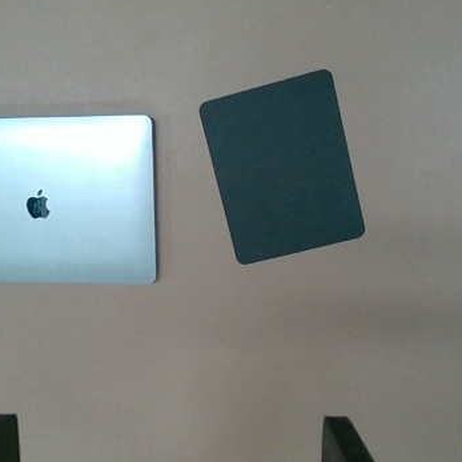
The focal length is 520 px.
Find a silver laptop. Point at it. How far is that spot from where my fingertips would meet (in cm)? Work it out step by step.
Where the fingertips would meet: at (170, 443), depth ≈ 16.4 cm
Silver laptop: at (36, 199), depth ≈ 65.9 cm
Forward = object depth - fingertip depth = 65.9 - 16.4 = 49.5 cm
Right of the fingertips ≈ -20.2 cm
Down from the fingertips ≈ -12.5 cm
Distance = sqrt(forward^2 + right^2 + down^2) = sqrt(49.5^2 + (-20.2)^2 + (-12.5)^2) = 54.9 cm
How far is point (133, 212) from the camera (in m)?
0.65
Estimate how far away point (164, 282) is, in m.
0.67
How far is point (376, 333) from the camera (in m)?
0.66
